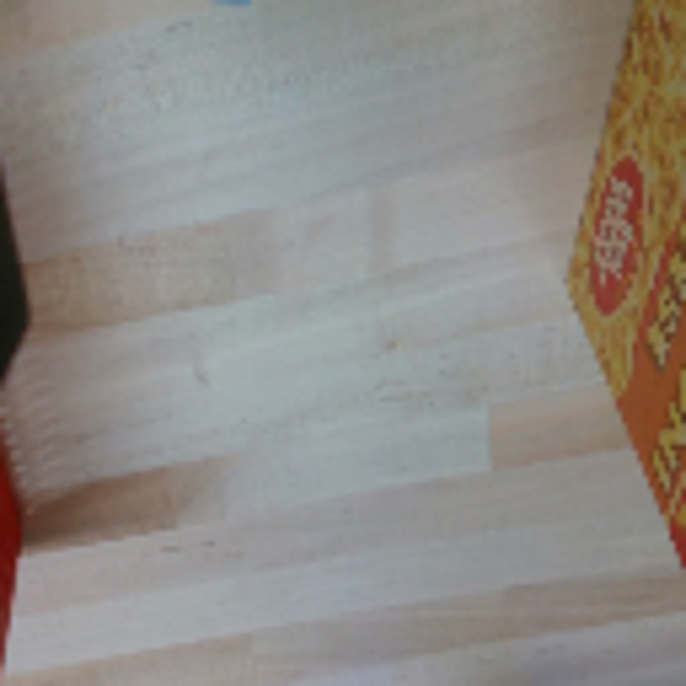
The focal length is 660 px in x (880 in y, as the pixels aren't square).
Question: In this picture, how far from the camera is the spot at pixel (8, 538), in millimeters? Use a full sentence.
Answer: In this image, the depth of the spot at pixel (8, 538) is roughly 375mm.

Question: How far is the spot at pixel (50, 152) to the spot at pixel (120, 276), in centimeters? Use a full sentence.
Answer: A straight line from the spot at pixel (50, 152) to the spot at pixel (120, 276) would be 5.4cm long.

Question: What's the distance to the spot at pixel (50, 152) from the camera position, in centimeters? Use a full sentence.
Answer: From the viewpoint of this photo, the spot at pixel (50, 152) is 31.3cm away.

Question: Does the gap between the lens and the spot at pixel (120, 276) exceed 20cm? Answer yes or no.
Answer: Yes

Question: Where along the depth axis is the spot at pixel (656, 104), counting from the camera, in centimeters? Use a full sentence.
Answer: The camera sees the spot at pixel (656, 104) at a depth of 27.3cm.

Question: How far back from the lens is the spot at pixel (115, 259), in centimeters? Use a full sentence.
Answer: The distance from the camera to the spot at pixel (115, 259) is 33.4cm.

